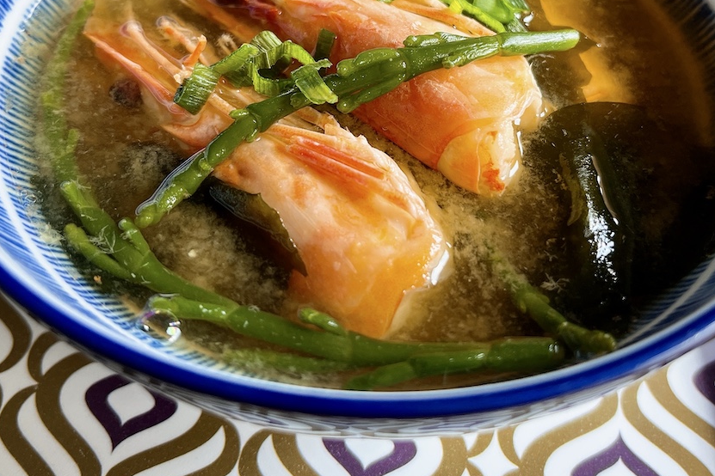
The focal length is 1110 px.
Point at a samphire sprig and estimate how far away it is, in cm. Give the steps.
Pixel: (253, 119)
Endpoints: (55, 167), (566, 348)
Size in the image = √((566 - 55)² + (348 - 167)²) = 542 px
Physical size ≈ 8.1 cm
Depth = focal length × physical size / size in the image = 1110 × 8.1 / 542 = 16.6 cm
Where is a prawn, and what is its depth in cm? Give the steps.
Pixel: (303, 186)
Endpoints: (91, 21), (425, 288)
Size in the image = √((425 - 91)² + (288 - 21)²) = 428 px
Physical size ≈ 6.6 cm
Depth = focal length × physical size / size in the image = 1110 × 6.6 / 428 = 17.1 cm
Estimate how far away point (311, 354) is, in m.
0.158
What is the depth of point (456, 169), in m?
0.183
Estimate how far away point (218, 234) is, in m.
0.175
